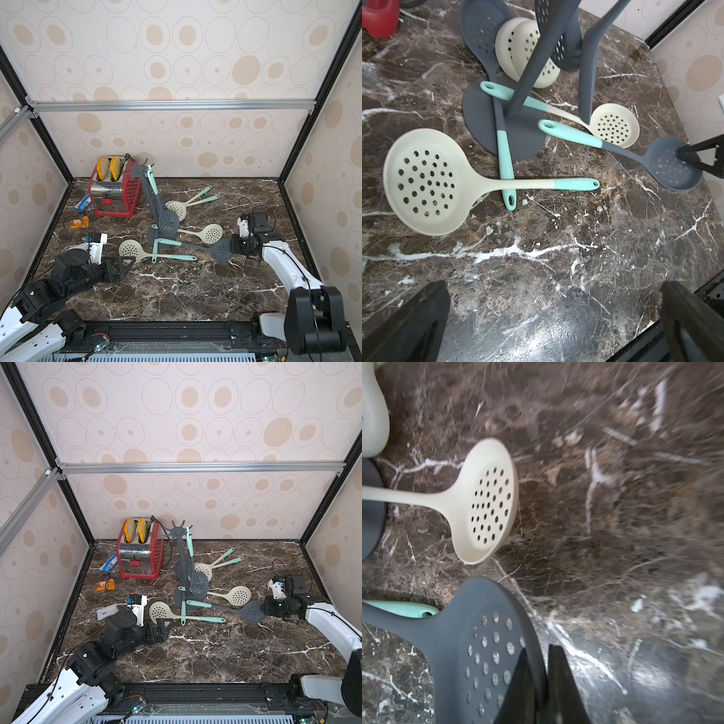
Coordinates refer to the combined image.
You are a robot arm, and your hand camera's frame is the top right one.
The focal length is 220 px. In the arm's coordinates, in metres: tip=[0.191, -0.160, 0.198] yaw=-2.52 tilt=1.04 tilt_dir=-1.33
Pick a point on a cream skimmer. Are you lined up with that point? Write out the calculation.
Cream skimmer: at (424, 181)
Going straight down, the gripper lands at: (461, 286)
Gap right in the picture: about -0.058 m
Gap up in the picture: about 0.092 m
Picture right, in the arm's axes = (cos(yaw), sin(yaw)) = (cos(-2.52), sin(-2.52)) = (-0.813, -0.582)
Picture up, in the arm's axes = (-sin(yaw), cos(yaw)) = (0.582, -0.813)
Move = gap right * picture right + gap up * picture up = -0.058 * (-0.813, -0.582) + 0.092 * (0.582, -0.813) = (0.101, -0.041) m
New position = tip + move = (0.191, -0.160) + (0.101, -0.041) = (0.292, -0.201) m
Length of the move = sqrt(0.101^2 + (-0.041)^2) = 0.109 m
Lined up (within 0.02 m)? 0.109 >= 0.02, so no
